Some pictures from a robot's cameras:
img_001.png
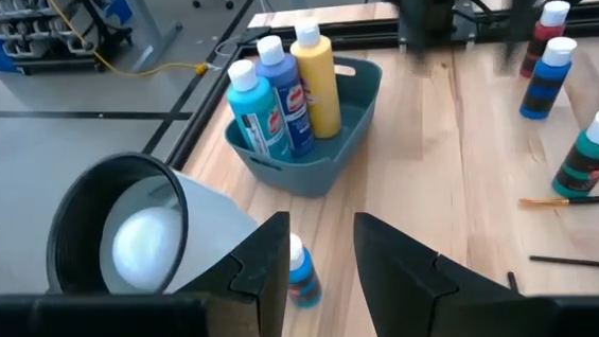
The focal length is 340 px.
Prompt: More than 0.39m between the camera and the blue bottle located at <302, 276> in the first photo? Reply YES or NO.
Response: NO.

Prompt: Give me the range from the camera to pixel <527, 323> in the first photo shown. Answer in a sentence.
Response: Its depth is about 0.038m.

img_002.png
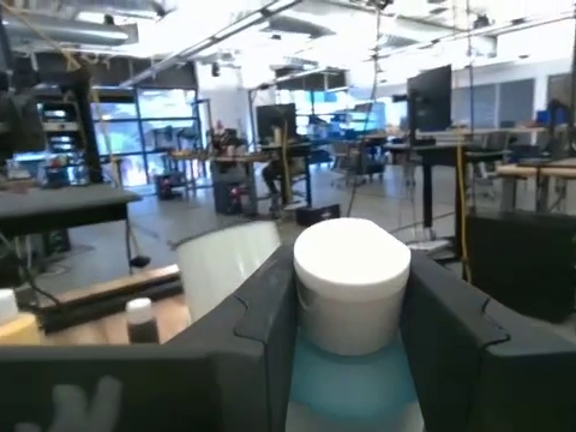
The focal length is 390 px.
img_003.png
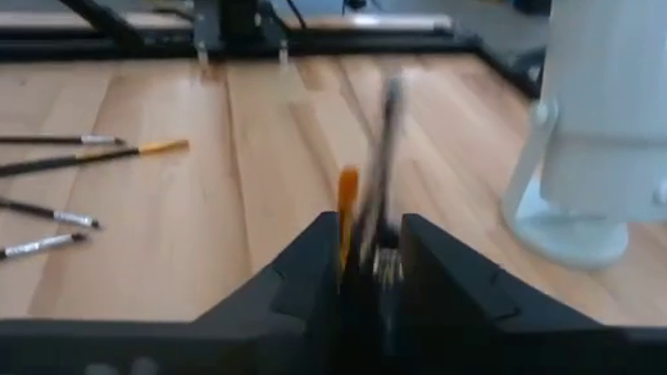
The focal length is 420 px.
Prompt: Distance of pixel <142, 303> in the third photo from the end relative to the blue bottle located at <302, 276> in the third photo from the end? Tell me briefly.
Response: roughly 0.277m

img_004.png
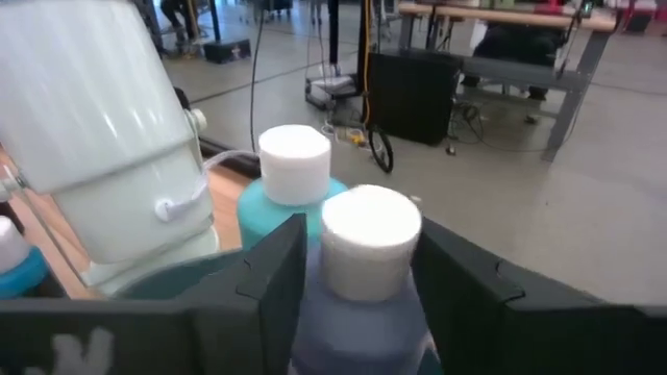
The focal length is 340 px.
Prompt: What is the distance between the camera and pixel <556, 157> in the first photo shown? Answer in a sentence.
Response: It's about 0.408m away.

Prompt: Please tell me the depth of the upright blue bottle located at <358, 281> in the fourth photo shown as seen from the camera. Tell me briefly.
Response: Depth: 0.090m.

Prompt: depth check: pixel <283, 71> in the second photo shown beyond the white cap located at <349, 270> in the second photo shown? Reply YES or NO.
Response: YES.

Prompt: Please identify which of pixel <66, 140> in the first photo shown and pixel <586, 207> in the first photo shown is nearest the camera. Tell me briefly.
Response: Should be pixel <586, 207> in the first photo shown.

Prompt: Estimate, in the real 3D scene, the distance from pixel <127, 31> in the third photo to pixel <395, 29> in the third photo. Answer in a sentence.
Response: That's roughly 0.403m.

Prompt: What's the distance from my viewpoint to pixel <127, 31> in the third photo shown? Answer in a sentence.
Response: That's 0.524m.

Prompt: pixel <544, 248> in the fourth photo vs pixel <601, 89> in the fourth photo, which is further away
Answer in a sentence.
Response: It's pixel <601, 89> in the fourth photo.

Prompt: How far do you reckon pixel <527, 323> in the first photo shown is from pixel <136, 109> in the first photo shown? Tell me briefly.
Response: roughly 2.486m

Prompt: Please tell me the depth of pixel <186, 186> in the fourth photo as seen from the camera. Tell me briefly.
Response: Approximately 0.228m.

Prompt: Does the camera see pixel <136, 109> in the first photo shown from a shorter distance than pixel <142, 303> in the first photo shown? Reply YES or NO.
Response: NO.

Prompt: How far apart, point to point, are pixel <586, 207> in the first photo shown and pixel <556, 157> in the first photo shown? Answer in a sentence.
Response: The distance is about 0.071m.

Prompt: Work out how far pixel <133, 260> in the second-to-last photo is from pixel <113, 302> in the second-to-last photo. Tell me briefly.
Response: Best guess: 0.035m.

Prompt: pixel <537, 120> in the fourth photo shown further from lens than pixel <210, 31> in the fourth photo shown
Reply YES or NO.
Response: NO.

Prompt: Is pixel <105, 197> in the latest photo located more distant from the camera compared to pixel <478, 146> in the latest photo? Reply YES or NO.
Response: NO.

